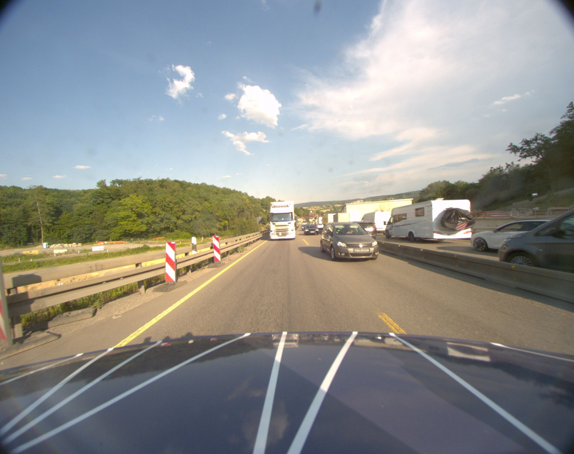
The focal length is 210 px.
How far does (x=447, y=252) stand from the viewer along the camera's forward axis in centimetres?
1033

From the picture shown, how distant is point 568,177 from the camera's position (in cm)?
5929

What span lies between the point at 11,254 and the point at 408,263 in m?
114

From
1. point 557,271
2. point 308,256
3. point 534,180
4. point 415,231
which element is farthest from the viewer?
point 534,180

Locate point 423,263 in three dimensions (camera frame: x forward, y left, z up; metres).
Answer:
(7.42, -4.84, -1.30)

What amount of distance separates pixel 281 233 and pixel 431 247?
11.9 meters

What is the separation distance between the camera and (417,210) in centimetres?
1446

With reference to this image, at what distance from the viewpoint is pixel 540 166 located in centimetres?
5852

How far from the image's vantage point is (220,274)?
7.25 meters

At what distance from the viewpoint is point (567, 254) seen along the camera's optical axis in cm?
427

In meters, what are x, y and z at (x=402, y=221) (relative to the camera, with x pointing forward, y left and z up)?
(16.28, -9.04, 0.42)

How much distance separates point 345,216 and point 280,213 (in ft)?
73.7

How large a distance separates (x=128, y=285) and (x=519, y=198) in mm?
95316

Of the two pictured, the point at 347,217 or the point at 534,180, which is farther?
the point at 534,180

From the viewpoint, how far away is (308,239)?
22.0 meters

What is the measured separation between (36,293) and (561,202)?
72.3m

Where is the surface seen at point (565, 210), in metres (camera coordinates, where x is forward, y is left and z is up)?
(37.64, -49.84, 2.91)

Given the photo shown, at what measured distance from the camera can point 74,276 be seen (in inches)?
146

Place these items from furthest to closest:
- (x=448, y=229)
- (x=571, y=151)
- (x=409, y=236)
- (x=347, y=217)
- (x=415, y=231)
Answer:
(x=571, y=151) → (x=347, y=217) → (x=409, y=236) → (x=415, y=231) → (x=448, y=229)

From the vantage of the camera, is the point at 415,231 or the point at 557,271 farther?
the point at 415,231

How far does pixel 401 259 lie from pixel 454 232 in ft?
20.1

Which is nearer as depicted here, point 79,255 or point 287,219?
point 287,219

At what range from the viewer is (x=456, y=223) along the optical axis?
1186cm
